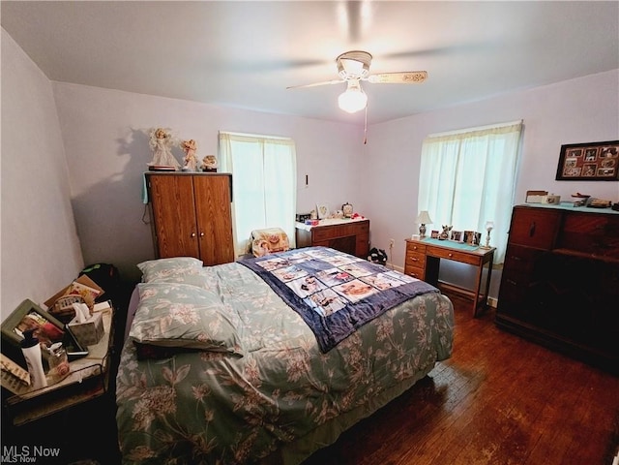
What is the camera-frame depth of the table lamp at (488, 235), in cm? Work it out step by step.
Opposite edges: (490, 221), (487, 248)
Actual size across the view: about 32.2 cm
Apparent size = sqrt((490 - 487)^2 + (248 - 221)^2) = 27 px
Focal length: about 250 px
Distance = focal length * actual size / apparent size = 250 * 32.2 / 27 = 298.1 cm
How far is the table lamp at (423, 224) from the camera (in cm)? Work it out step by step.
Opposite edges: (421, 210), (425, 237)
Actual size across the view: about 37.4 cm
Apparent size = sqrt((425 - 421)^2 + (237 - 210)^2) = 27 px
Distance = focal length * actual size / apparent size = 250 * 37.4 / 27 = 346.3 cm
